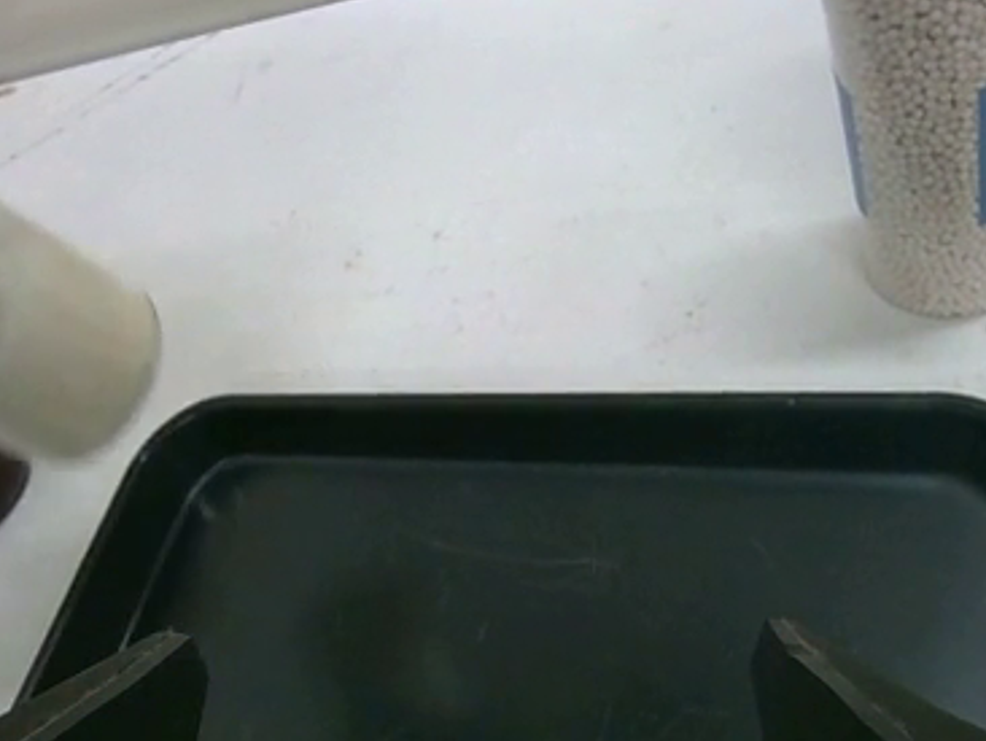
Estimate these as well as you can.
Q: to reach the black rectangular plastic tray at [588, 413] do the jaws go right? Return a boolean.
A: true
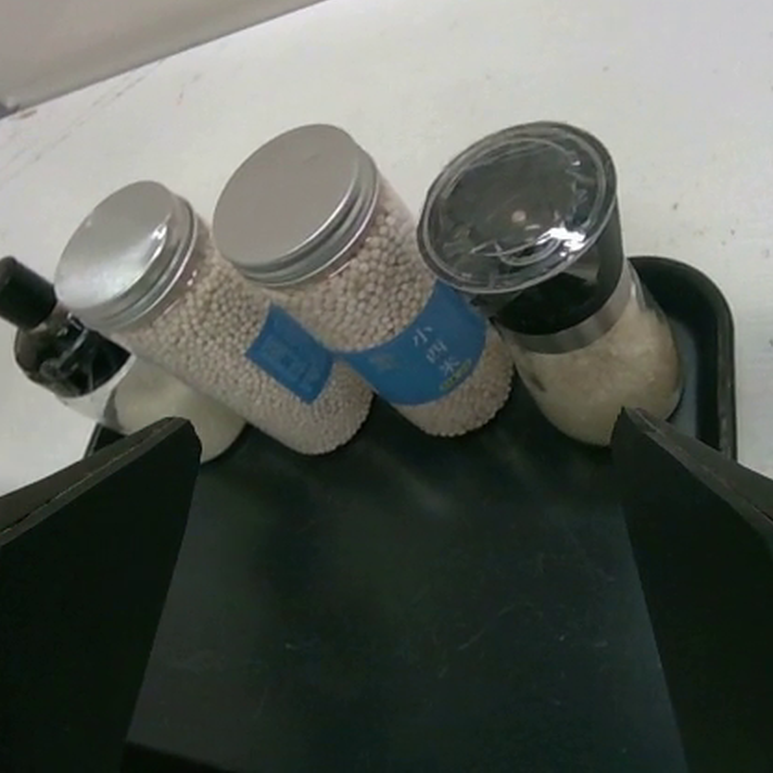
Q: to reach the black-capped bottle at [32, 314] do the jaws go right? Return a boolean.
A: false
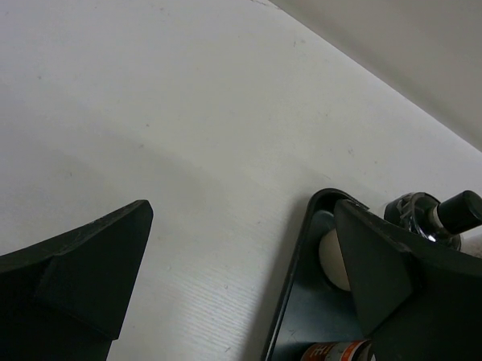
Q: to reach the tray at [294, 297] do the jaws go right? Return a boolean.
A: true
